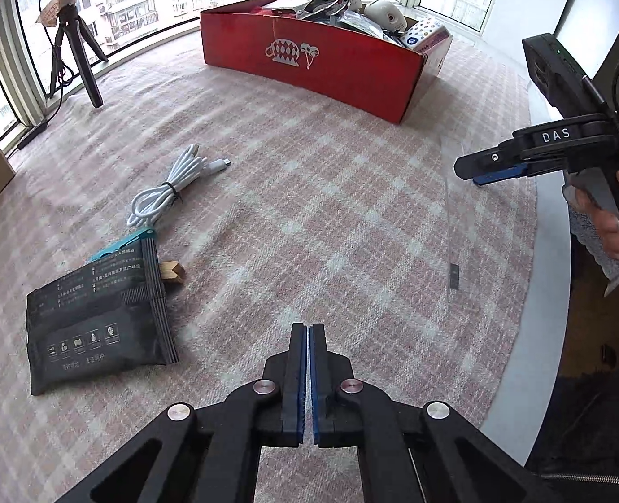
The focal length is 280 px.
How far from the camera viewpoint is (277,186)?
0.252 meters

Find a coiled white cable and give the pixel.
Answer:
[169,188]

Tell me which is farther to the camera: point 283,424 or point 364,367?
point 364,367

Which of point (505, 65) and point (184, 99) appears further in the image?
point (505, 65)

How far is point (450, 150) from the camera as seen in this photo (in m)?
0.315

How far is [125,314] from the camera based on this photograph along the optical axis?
0.155 metres

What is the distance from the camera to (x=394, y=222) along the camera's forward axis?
0.245 meters

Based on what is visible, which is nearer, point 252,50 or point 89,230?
point 89,230

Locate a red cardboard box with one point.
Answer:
[340,67]

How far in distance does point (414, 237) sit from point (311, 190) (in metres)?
0.104

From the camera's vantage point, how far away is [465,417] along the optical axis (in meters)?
0.163

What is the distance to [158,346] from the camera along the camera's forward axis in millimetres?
159

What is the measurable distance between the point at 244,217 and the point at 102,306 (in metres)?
0.138

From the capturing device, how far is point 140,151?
0.876 feet

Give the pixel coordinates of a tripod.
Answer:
[79,53]

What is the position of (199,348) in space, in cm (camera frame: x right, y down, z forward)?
(-7.8, 6.9, 17.6)

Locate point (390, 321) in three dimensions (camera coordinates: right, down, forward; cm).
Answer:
(6.2, 5.3, 19.9)

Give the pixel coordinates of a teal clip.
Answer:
(122, 244)

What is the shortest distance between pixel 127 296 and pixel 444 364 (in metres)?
0.240

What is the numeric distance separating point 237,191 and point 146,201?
9.1 centimetres

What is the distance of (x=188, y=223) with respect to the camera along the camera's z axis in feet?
0.738

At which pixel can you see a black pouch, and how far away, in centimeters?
(97, 318), 15.0 centimeters
